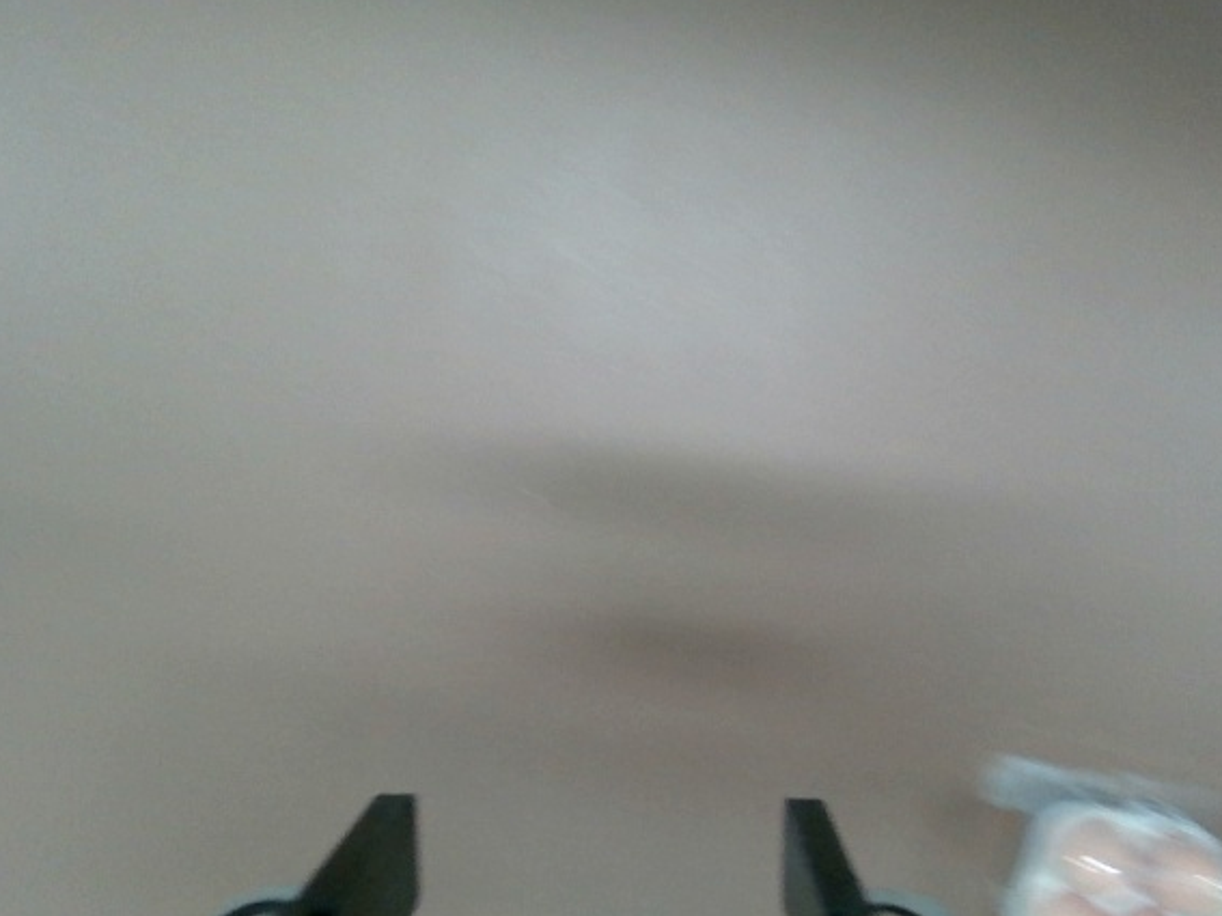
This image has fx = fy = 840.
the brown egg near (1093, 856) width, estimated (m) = 0.04
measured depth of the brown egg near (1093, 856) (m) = 0.45
